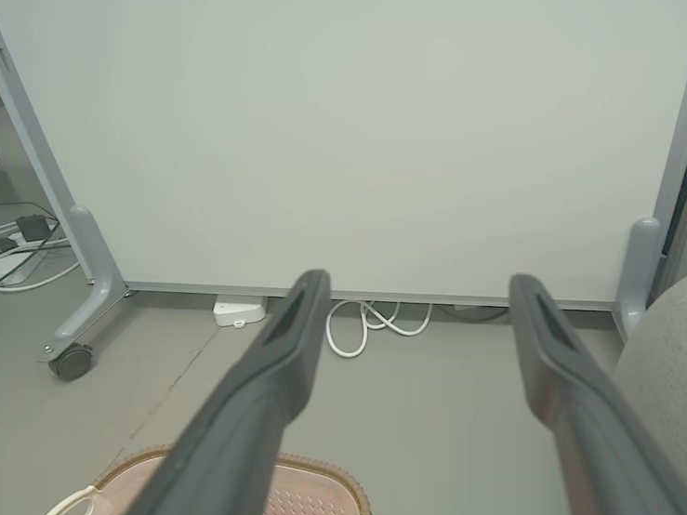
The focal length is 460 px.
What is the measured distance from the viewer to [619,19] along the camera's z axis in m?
0.489

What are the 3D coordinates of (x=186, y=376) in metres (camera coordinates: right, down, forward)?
(-0.262, 0.203, 0.820)

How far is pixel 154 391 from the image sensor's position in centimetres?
80.1

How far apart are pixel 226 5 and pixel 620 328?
741 mm

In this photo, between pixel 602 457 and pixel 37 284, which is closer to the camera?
pixel 602 457

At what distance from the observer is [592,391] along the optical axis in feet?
0.219

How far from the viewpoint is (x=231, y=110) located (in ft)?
2.279

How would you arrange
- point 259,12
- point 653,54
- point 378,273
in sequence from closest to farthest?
point 653,54 < point 259,12 < point 378,273

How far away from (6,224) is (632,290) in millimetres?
1535

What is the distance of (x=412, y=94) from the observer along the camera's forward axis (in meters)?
0.608

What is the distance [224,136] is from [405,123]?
0.905 feet

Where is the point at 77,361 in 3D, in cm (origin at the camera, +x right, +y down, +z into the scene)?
(-45.3, 17.9, 85.5)

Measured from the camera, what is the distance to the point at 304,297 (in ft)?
0.324

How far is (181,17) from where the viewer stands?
2.099ft

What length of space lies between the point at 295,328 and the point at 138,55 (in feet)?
2.366

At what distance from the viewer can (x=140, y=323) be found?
0.966 m

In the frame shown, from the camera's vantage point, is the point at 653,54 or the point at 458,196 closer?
the point at 653,54

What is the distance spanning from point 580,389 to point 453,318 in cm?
79.8

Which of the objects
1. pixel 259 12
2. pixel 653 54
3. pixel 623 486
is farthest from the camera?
pixel 259 12

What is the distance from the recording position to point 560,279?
701mm

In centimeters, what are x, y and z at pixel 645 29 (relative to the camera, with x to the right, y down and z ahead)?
(35.5, -27.4, 48.5)

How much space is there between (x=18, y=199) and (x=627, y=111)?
1.816 meters

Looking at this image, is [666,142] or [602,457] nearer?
[602,457]
